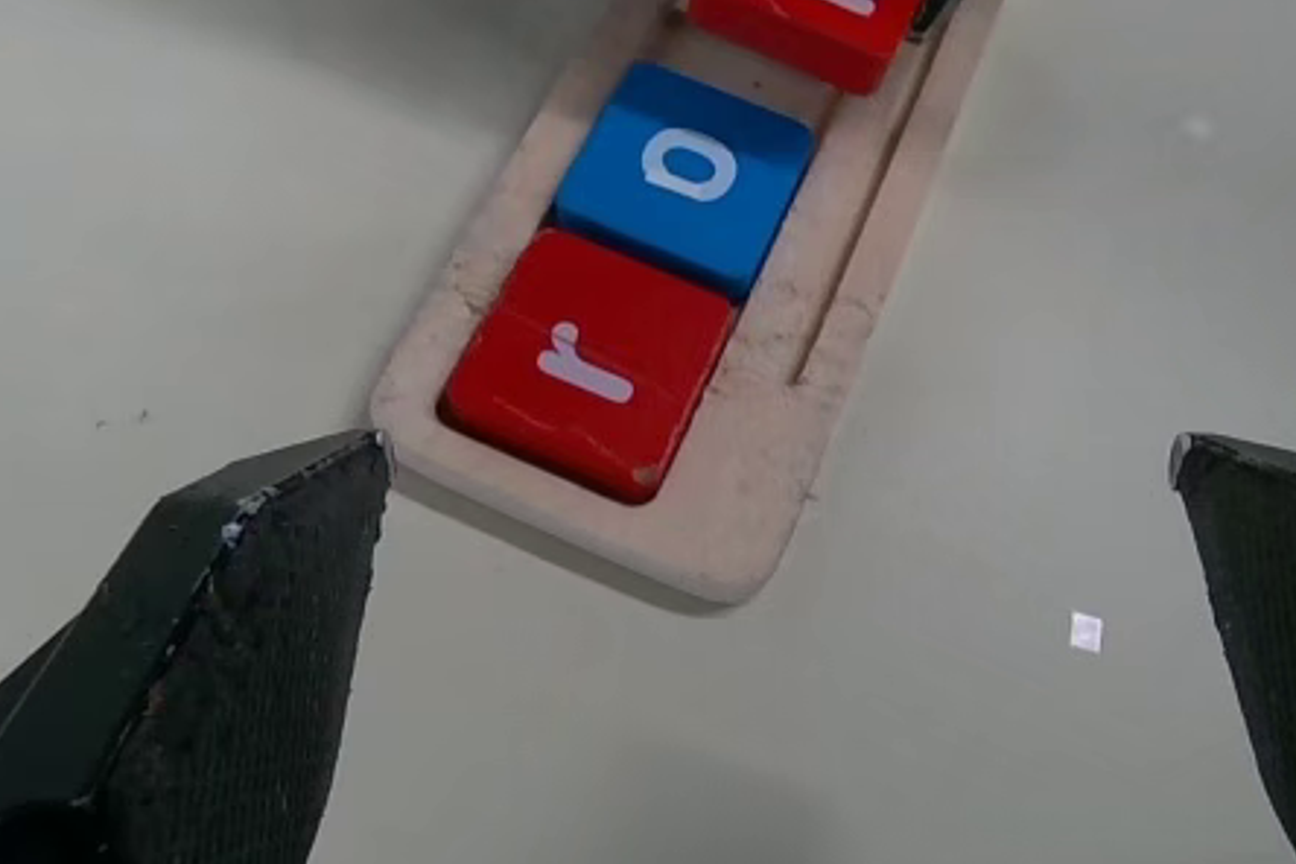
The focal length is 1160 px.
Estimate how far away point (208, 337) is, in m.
0.16
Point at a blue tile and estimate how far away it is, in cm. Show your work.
Location: (684, 179)
Opposite edges: (591, 136), (785, 218)
Span in the image = √((785 − 591)² + (218 − 136)²) = 211 px
True span ≈ 3.1 cm
Distance from the camera = focal length × true span / span in the image = 1160 × 3.1 / 211 = 17.0 cm
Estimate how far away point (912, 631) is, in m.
0.15
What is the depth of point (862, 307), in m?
0.17
